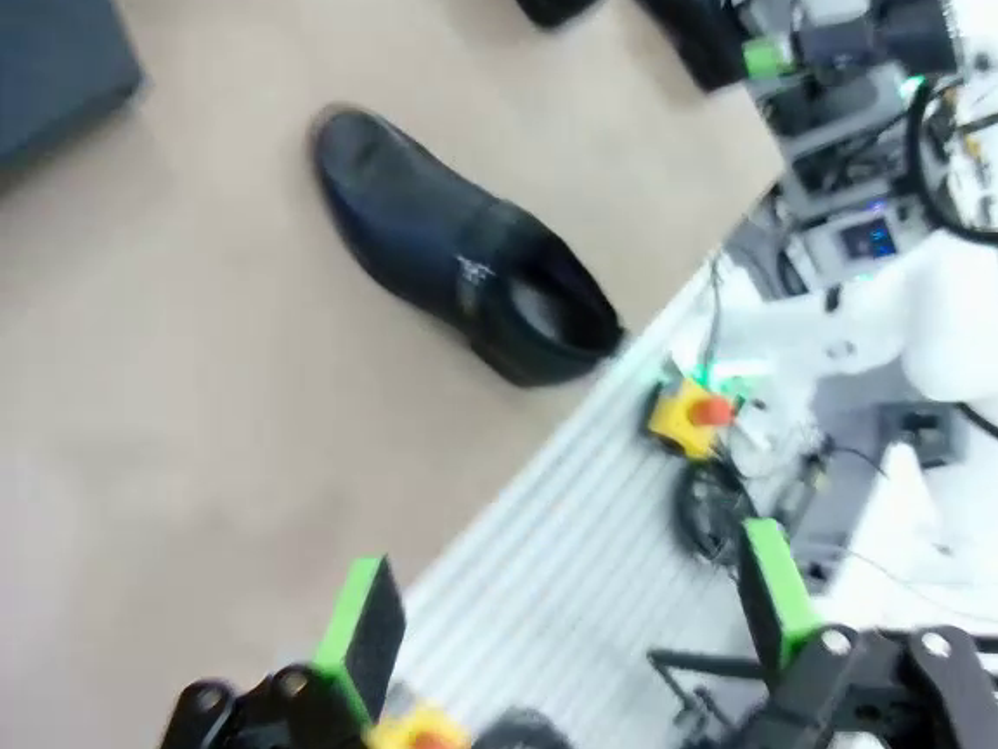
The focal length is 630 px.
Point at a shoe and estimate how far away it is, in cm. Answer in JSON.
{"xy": [460, 252], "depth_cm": 40.2}
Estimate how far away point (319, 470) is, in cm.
39.5
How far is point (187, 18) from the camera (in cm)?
35.7
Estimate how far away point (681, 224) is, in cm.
66.6
